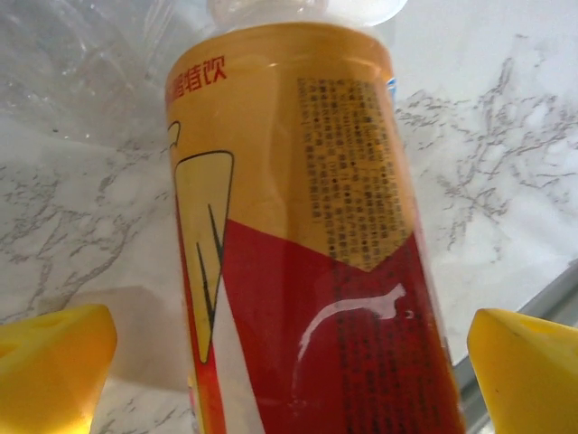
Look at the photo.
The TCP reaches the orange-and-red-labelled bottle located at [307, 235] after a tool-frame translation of 0.3cm to the right, 4.0cm up and 1.7cm back.
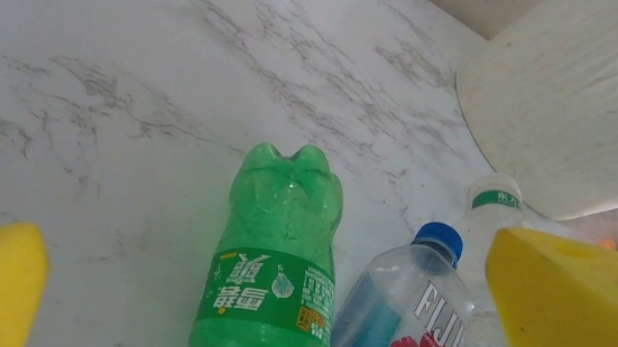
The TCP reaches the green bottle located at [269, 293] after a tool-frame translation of 0.1cm to the right, 7.9cm down and 5.0cm forward.
